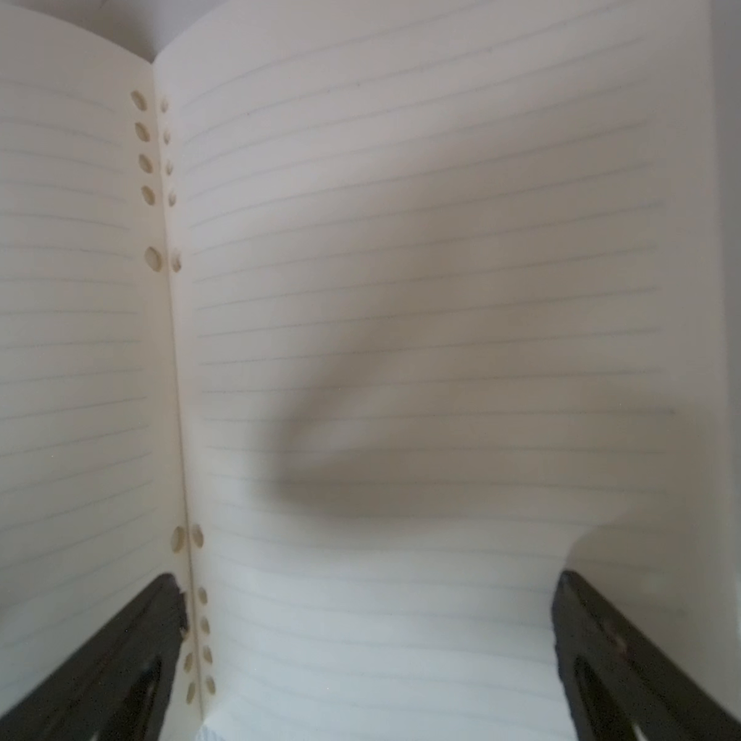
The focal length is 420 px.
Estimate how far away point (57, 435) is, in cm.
11.4
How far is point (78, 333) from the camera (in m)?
0.118
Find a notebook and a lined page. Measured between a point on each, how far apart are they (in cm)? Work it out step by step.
Notebook: pixel (265, 315), depth ~ 12.4 cm
Lined page: pixel (443, 217), depth ~ 10.5 cm
Offset in the image plane ~ 5.3 cm
Depth offset = 12.4 - 10.5 = 1.9 cm
Straight-line distance = sqrt(offset in the image plane**2 + depth offset**2) = sqrt(5.3**2 + 1.9**2) = 5.6 cm
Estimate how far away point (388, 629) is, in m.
0.118
